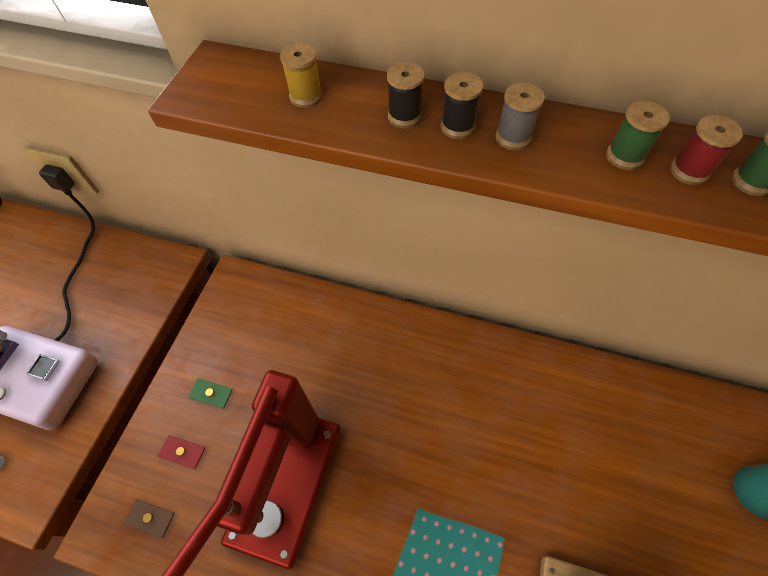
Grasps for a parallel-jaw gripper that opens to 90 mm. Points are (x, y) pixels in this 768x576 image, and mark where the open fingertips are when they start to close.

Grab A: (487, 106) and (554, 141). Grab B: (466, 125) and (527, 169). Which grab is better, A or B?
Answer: A

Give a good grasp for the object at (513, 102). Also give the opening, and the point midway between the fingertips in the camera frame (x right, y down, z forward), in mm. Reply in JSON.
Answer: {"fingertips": [[496, 114], [533, 142]], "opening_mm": 42, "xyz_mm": [106, -130, 391]}

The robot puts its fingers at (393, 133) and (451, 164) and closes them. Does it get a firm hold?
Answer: No

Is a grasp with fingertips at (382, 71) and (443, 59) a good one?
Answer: No

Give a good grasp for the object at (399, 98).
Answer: [[376, 105], [435, 105]]

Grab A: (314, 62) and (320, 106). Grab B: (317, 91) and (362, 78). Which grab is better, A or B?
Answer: A

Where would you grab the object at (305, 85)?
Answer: [[274, 90], [331, 81]]

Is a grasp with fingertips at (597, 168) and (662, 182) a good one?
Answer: No

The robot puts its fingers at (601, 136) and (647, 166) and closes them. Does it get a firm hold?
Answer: Yes

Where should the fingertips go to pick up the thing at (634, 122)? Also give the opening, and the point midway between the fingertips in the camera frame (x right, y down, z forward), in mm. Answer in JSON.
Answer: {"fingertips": [[599, 133], [663, 158]], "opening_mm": 52, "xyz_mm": [195, -112, 378]}

